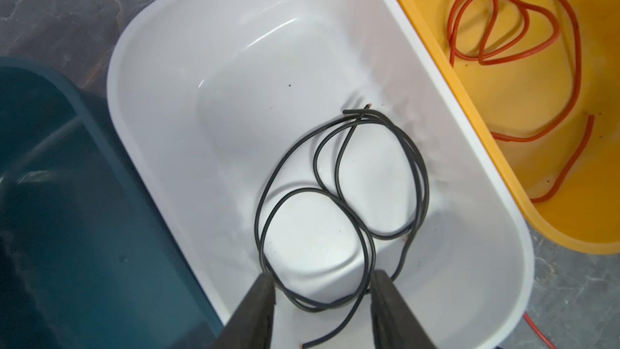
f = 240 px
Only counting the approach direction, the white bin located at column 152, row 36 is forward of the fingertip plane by 8.9 cm.
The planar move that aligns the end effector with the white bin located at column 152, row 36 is 9.4 cm left and 8.2 cm up.
